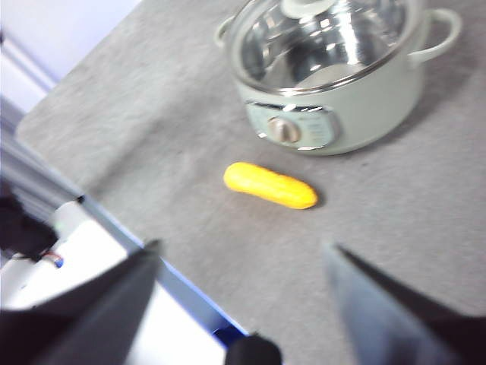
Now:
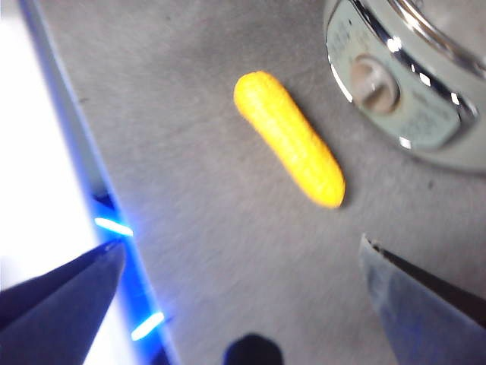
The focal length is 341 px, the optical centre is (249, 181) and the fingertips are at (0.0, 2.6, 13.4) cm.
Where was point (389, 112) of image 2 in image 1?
[300, 136]
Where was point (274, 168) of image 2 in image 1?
[271, 208]
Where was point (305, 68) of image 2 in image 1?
[260, 152]
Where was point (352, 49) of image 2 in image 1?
[265, 121]
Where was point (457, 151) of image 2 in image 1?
[349, 134]
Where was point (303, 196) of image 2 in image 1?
[296, 212]
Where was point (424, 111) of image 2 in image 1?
[310, 124]
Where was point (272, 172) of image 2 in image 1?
[272, 211]
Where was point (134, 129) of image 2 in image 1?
[181, 236]
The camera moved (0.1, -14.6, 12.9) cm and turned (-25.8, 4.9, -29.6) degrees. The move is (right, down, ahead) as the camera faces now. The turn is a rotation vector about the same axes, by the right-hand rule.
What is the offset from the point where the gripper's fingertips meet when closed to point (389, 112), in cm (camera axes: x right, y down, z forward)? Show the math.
In image 1: (300, 136)
Lens distortion: small
With the camera's turn undone = (300, 136) rotated by (25.8, -4.9, 29.6) degrees = (338, -2)
Disparity in y = -2 - 112 = -114 px
Pixels from centre = -2 - 181 = -183 px
Depth = (focal length × move down - pixels from centre × move ahead) / disparity = (341 × (-14.6) - (-183) × 12.9) / (-114) = (-4978.6 - (-2360.7)) / (-114) = -2617.9 / (-114) = 23.0 cm
Right of the camera = (x - centre x) × depth / focal length = (389 - 249) × 23.0 / 341 = 9.4 cm
Down from the camera = (y - centre y) × depth / focal length = (112 - 181) × 23.0 / 341 = -4.7 cm
Offset = (right, down, depth) - fingertips = (9.4, -4.7, 23.0) - (0.0, 2.6, 13.4) = (9.4, -7.3, 9.6) cm
Between the fingers? no
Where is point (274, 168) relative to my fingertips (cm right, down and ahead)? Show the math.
In image 1: (271, 208)
Lens distortion: small
With the camera's turn undone = (271, 208) rotated by (25.8, -4.9, 29.6) degrees = (267, 56)
Disparity in y = 56 - 168 = -112 px
Pixels from centre = 56 - 181 = -125 px
Depth = (focal length × move down - pixels from centre × move ahead) / disparity = (341 × (-14.6) - (-125) × 12.9) / (-112) = (-4978.6 - (-1612.5)) / (-112) = -3366.1 / (-112) = 30.1 cm
Right of the camera = (x - centre x) × depth / focal length = (274 - 249) × 30.1 / 341 = 2.2 cm
Down from the camera = (y - centre y) × depth / focal length = (168 - 181) × 30.1 / 341 = -1.1 cm
Offset = (right, down, depth) - fingertips = (2.2, -1.1, 30.1) - (0.0, 2.6, 13.4) = (2.2, -3.7, 16.7) cm
Between the fingers? no
